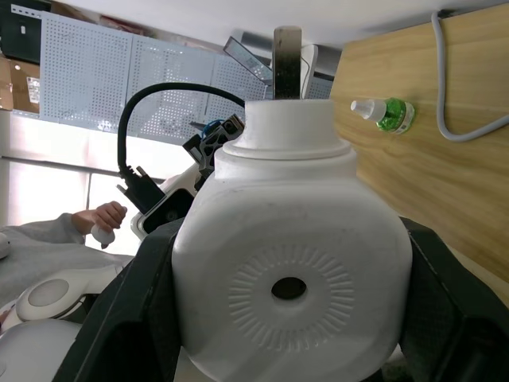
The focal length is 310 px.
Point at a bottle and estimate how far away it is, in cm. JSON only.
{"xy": [393, 114], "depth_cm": 43.1}
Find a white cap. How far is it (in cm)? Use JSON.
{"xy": [371, 109], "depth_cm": 42.7}
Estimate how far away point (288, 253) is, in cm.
6.9
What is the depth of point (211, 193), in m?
0.072
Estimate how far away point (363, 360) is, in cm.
7.6
